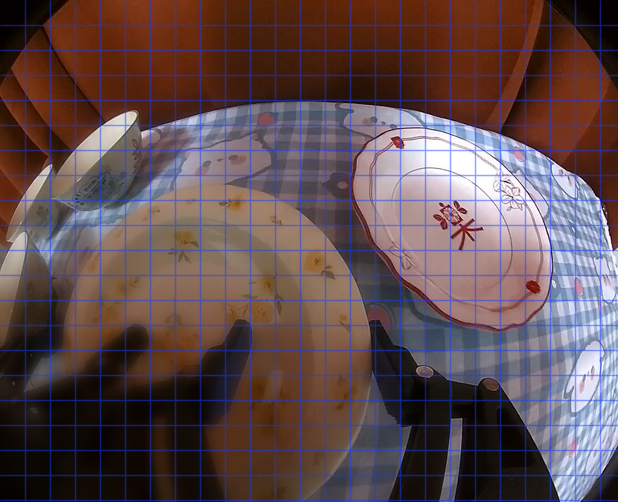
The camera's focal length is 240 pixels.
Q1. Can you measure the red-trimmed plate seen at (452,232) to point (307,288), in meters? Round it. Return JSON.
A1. {"result_m": 0.12}

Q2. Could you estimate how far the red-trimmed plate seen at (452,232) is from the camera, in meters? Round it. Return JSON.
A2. {"result_m": 0.15}

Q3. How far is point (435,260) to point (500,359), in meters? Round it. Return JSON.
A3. {"result_m": 0.09}

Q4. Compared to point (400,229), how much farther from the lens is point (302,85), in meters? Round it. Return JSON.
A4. {"result_m": 0.07}

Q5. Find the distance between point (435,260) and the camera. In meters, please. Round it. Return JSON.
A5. {"result_m": 0.15}

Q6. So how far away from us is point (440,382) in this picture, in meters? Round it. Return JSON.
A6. {"result_m": 0.06}

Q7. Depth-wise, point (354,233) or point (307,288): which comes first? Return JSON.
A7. {"result": "point (307,288)"}

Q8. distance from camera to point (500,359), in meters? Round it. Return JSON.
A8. {"result_m": 0.11}

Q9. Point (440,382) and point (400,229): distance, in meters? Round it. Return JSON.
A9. {"result_m": 0.11}

